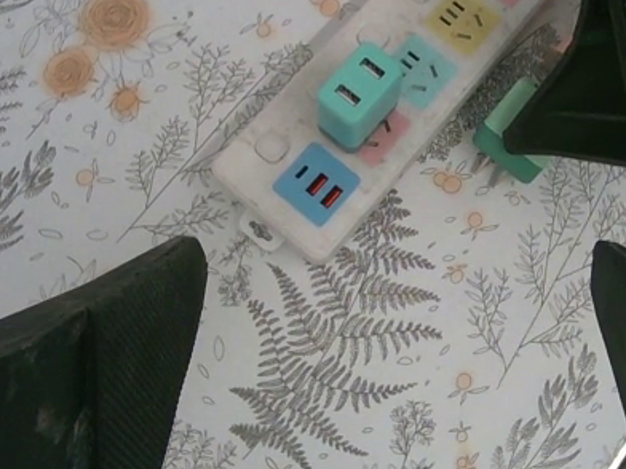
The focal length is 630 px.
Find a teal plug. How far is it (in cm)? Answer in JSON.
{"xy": [358, 96], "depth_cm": 29.2}
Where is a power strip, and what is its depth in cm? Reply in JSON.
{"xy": [451, 11], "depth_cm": 35.9}
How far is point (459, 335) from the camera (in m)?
0.344
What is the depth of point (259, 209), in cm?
32.1
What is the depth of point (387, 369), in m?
0.336
